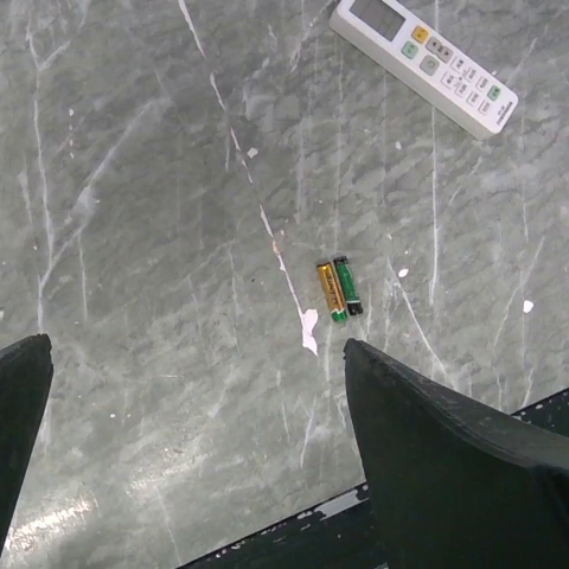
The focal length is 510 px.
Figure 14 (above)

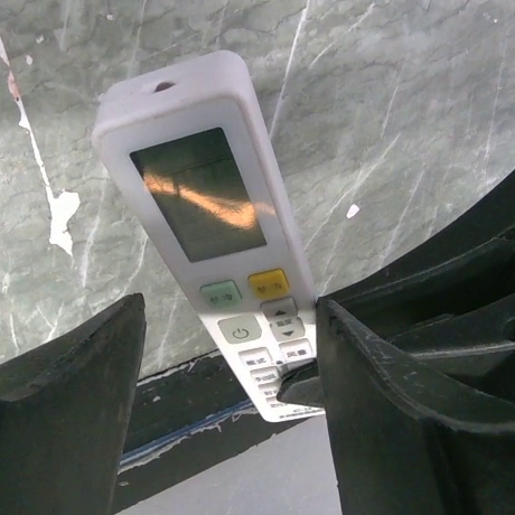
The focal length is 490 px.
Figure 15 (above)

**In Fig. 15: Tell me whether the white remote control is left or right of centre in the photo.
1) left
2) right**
1

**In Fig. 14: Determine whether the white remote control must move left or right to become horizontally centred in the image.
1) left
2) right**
1

